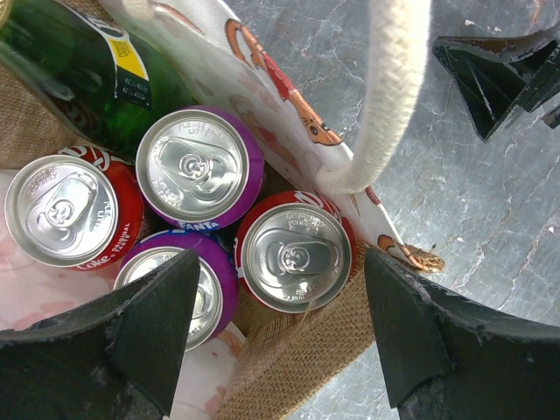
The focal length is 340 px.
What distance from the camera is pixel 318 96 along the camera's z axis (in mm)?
276

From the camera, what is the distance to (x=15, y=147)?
0.20m

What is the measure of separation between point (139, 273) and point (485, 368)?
0.495ft

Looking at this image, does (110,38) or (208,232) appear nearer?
(110,38)

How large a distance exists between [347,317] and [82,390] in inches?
4.32

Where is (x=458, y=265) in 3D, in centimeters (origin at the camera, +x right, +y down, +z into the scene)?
(14.6, 4.7, 28.5)

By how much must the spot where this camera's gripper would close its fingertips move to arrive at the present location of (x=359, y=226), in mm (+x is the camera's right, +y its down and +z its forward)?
(36, -11, 8)

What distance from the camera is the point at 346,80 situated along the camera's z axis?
0.906 feet

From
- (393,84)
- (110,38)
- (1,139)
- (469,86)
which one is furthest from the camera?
(469,86)

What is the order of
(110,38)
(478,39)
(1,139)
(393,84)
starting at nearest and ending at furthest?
(393,84) → (110,38) → (1,139) → (478,39)

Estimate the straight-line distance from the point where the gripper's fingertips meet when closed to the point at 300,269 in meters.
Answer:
0.02

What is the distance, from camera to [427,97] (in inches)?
10.96

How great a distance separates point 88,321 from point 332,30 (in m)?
0.27

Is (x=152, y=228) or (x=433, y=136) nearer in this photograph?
(x=152, y=228)

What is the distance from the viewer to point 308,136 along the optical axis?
0.456 feet

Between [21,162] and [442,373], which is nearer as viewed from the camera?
[442,373]

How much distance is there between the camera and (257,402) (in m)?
0.15

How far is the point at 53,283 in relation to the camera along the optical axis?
0.646ft

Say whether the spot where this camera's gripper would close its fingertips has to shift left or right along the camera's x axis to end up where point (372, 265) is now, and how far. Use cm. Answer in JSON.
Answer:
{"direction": "right", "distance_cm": 3.6}

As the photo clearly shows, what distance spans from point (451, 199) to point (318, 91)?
0.14 meters

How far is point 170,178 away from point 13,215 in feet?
0.25

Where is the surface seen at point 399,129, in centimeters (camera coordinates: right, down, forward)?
(2.8, -1.9, 8.2)

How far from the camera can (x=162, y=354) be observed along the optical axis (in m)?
0.10

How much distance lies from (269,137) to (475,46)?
0.13 metres

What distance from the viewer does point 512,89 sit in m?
0.20

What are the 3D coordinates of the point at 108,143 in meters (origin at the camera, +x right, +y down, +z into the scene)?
(-0.097, -0.036, 0.185)

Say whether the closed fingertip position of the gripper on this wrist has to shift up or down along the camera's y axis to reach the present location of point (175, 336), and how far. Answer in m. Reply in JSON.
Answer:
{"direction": "down", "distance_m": 0.024}
